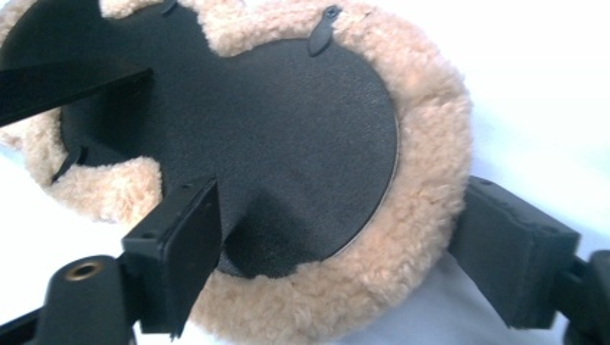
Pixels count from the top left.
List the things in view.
Black panel, fluffy tan trim, small dark tabs, dark bar or strap, gripper fingers, white surface
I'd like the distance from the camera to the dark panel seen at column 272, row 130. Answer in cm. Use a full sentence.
Relative to the camera, the dark panel seen at column 272, row 130 sits at a depth of 10.1 centimeters.
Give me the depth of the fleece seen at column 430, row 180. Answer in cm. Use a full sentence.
Seen from the camera, the fleece seen at column 430, row 180 lies at a depth of 8.1 centimeters.
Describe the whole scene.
A smooth black panel with a curvy outline and a fuzzy light-brown border rests on a plain white surface. Small dark tabs sit along its edge, and a dark strap or bar crosses the left side. Black gripper fingers reach in from the lower left and right.
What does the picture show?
A black, rounded panel edged with fluffy tan material lies on a white surface, with dark gripper fingers around it.
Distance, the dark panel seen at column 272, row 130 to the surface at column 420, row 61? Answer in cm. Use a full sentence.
From the dark panel seen at column 272, row 130 to the surface at column 420, row 61 it is 4.8 centimeters.
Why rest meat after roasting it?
Resting helps the meat keep more of its juices when it is cut.
